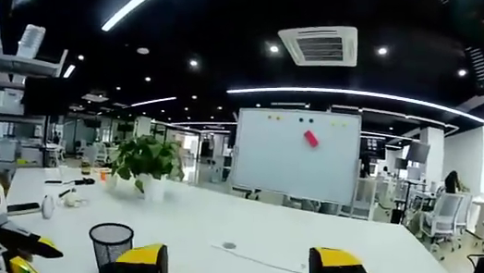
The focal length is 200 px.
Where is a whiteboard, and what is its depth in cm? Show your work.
Position in the image: (276, 160)
Edge pixels: (292, 195), (302, 110)
Apparent size = √((302 - 292)² + (195 - 110)²) = 86 px
Actual size ≈ 59.6 cm
Depth = focal length · actual size / apparent size = 200 · 59.6 / 86 = 138.6 cm
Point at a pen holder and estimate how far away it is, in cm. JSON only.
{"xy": [114, 246], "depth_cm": 26.1}
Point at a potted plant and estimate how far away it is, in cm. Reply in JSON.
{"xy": [145, 158], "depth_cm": 76.9}
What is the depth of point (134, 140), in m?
0.819
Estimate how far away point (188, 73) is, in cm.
377.4
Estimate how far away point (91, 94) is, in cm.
435.4
